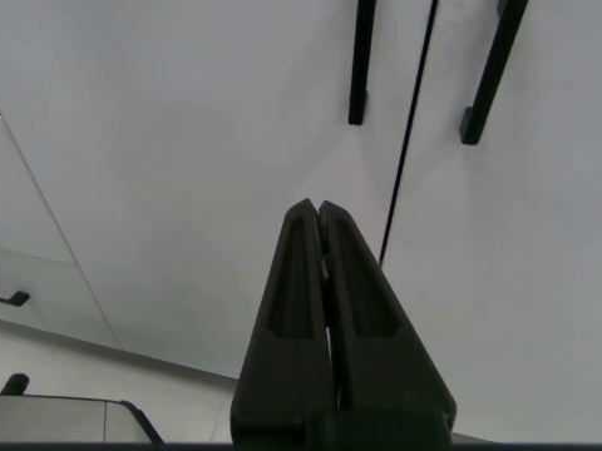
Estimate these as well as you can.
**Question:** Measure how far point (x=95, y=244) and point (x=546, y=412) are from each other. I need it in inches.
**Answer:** Straight line: 23.3 inches.

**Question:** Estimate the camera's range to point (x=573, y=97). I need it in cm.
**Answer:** It's roughly 26.1 centimetres from the lens.

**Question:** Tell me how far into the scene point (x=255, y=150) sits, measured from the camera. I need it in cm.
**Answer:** Estimated at 36.2 centimetres.

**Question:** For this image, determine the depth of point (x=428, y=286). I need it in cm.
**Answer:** Depth: 40.3 centimetres.

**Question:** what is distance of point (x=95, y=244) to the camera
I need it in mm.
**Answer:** 503 millimetres from the camera.

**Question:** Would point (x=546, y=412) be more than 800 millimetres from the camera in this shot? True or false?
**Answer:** False

